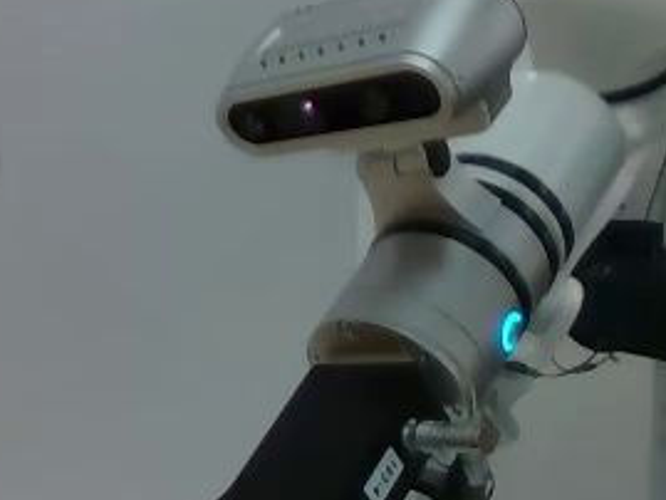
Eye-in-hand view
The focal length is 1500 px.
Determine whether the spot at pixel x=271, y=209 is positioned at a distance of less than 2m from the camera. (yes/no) yes
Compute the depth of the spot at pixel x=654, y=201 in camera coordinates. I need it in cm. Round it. 233cm
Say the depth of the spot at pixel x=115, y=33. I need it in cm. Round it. 78cm
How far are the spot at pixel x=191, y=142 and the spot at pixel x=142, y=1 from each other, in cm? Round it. 8cm
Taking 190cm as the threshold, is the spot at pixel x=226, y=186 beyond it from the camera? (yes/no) no
